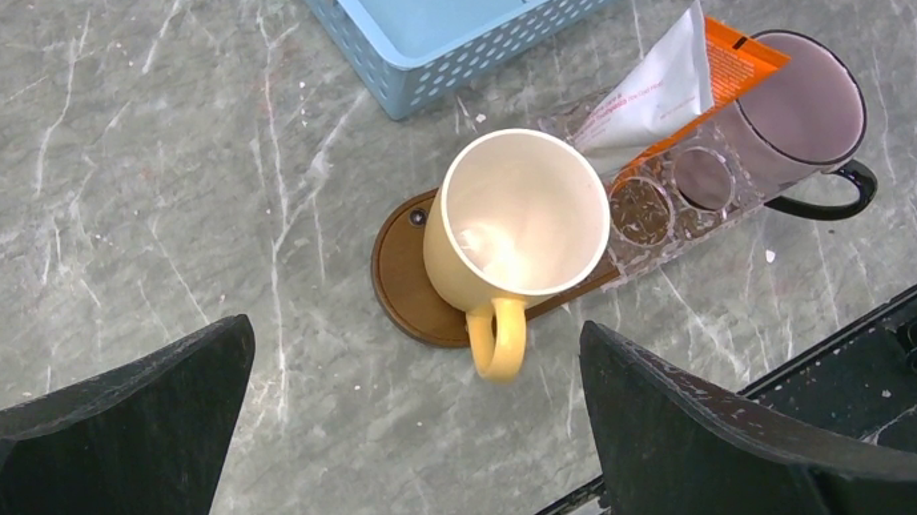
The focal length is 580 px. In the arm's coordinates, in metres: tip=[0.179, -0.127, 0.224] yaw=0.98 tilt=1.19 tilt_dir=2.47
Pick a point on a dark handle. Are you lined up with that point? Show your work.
Dark handle: pixel (856, 172)
Where the gripper would land if lowered vertically: (354, 395)
Error right in the picture ≈ 0.277 m
Error up in the picture ≈ 0.127 m
Picture right, in the arm's axes = (cos(yaw), sin(yaw)) = (cos(0.98), sin(0.98)) = (0.557, 0.830)
Picture up, in the arm's axes = (-sin(yaw), cos(yaw)) = (-0.830, 0.557)
Move = error right × picture right + error up × picture up = 0.277 × (0.557, 0.830) + 0.127 × (-0.830, 0.557) = (0.049, 0.301) m
New position = tip + move = (0.179, -0.127) + (0.049, 0.301) = (0.228, 0.174) m
Length of the move = √(0.049² + 0.301²) = 0.305 m
Lined up (within 0.02 m)? 0.305 ≥ 0.02, so no
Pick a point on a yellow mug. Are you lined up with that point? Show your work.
Yellow mug: pixel (519, 221)
Where the gripper would land if lowered vertically: (354, 395)
Error right in the picture ≈ 0.086 m
Error up in the picture ≈ 0.096 m
Picture right, in the arm's axes = (cos(yaw), sin(yaw)) = (cos(0.98), sin(0.98)) = (0.557, 0.830)
Picture up, in the arm's axes = (-sin(yaw), cos(yaw)) = (-0.830, 0.557)
Move = error right × picture right + error up × picture up = 0.086 × (0.557, 0.830) + 0.096 × (-0.830, 0.557) = (-0.032, 0.125) m
New position = tip + move = (0.179, -0.127) + (-0.032, 0.125) = (0.147, -0.002) m
Length of the move = √((-0.032)² + 0.125²) = 0.129 m
Lined up (within 0.02 m)? 0.129 ≥ 0.02, so no
